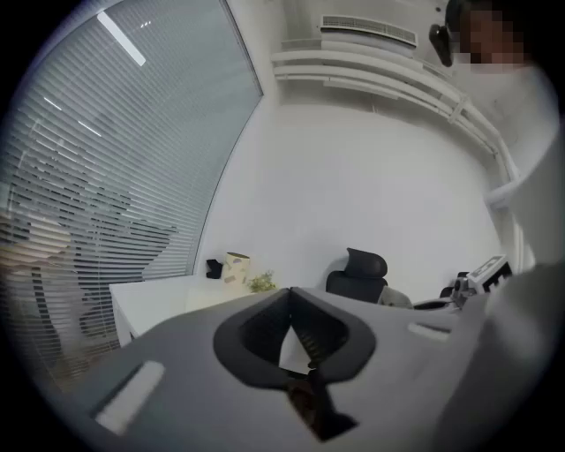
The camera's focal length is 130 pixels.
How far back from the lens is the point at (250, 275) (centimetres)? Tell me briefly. The z-distance from the camera to the point at (250, 275) is 92.0 cm.
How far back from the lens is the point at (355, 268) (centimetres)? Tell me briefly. The z-distance from the camera to the point at (355, 268) is 65.4 cm.
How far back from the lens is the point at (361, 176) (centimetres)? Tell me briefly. The z-distance from the camera to the point at (361, 176) is 89.8 cm.
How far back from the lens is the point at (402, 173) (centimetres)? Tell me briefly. The z-distance from the camera to the point at (402, 173) is 85.0 cm.
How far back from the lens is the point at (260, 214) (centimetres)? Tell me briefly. The z-distance from the camera to the point at (260, 214) is 97.8 cm.
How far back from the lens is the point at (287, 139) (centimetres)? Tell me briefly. The z-distance from the camera to the point at (287, 139) is 105.7 cm.
